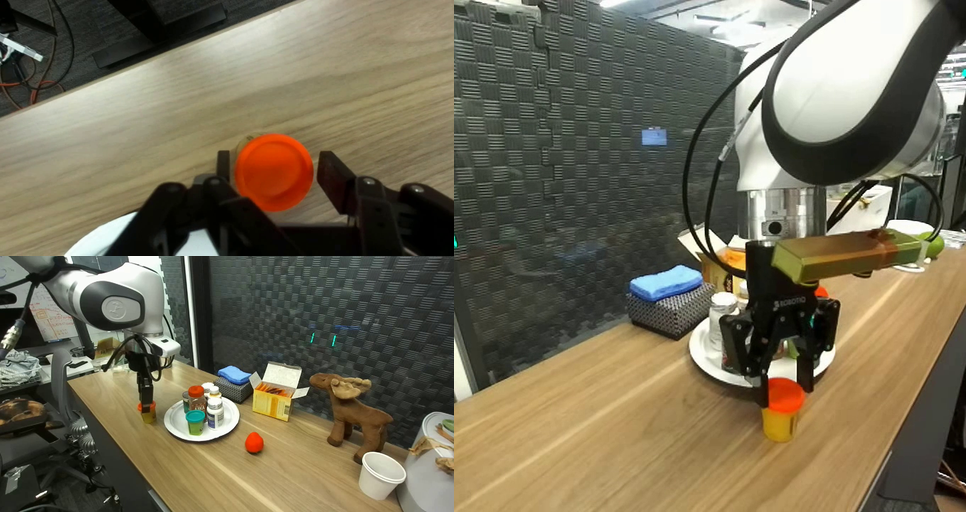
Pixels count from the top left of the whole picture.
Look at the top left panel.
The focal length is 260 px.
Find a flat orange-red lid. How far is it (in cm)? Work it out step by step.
Position in the image: (273, 174)
Opposite edges: (271, 212), (273, 134)
Span in pixels = √((273 − 271)² + (212 − 134)²) = 78 px
Physical span ≈ 5.1 cm
Distance = focal length × physical span / span in pixels = 260 × 5.1 / 78 = 17.0 cm
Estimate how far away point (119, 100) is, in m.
0.205
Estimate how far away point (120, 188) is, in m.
0.215
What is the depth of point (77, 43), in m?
1.187
